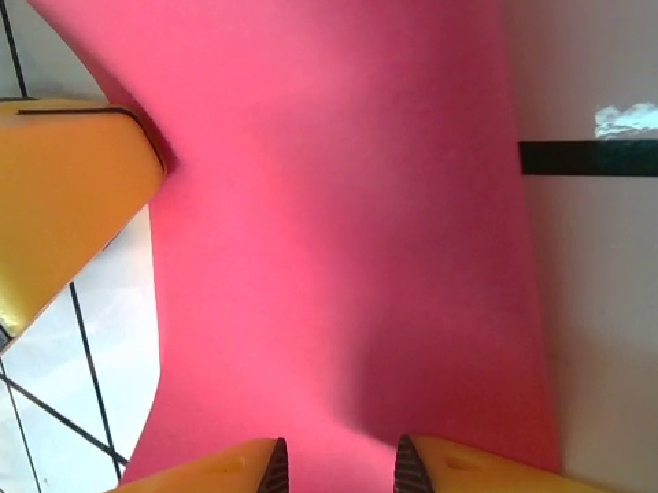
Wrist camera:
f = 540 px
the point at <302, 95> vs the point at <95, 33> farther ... The point at <95, 33>.
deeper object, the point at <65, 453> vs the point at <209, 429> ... The point at <65, 453>.
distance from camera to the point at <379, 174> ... 8 cm.
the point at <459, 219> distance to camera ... 7 cm.
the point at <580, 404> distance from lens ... 7 cm.
